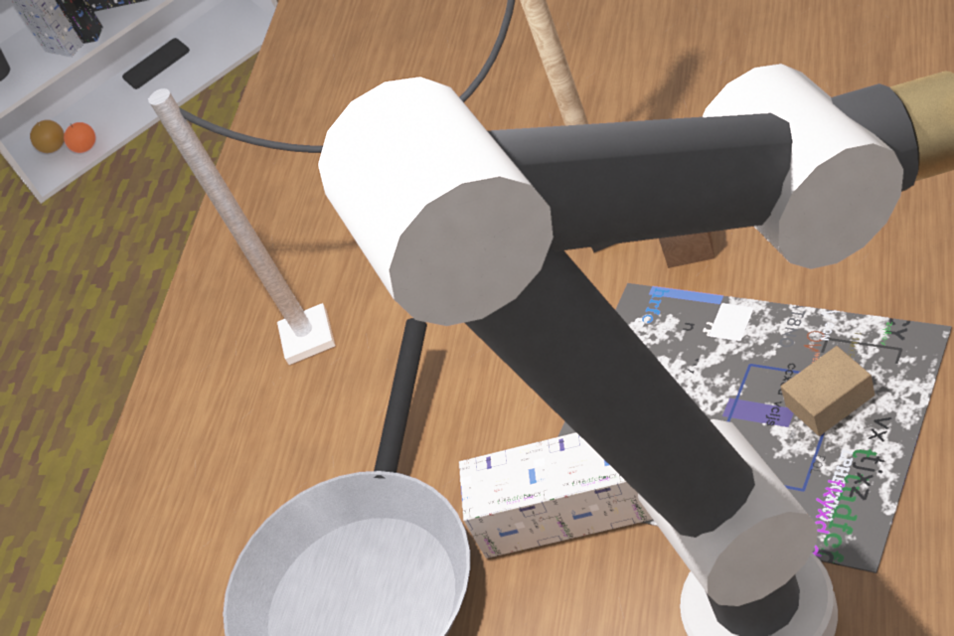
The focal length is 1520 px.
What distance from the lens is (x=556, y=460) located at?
1.366 m

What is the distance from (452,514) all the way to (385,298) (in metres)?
0.344

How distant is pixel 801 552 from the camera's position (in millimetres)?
1143

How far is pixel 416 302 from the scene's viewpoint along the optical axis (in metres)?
0.815

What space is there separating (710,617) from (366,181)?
1.986 ft

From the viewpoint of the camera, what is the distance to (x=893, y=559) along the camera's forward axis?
1.281 m

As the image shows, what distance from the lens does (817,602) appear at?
48.78 inches

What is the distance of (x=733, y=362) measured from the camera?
1.460 meters

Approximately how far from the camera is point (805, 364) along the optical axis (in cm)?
143.3

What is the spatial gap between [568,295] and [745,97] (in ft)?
0.702

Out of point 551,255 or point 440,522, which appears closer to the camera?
point 551,255

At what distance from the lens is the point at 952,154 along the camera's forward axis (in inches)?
39.63

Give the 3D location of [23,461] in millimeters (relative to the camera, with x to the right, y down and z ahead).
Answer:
(-803, 254, 2686)

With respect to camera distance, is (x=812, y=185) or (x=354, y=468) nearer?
(x=812, y=185)

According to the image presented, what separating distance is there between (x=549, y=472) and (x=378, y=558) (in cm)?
19.9

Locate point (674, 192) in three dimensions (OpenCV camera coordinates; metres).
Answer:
(0.118, -0.075, 0.907)

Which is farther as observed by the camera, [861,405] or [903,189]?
[861,405]

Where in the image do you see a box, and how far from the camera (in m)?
[544,496], 1.345 m
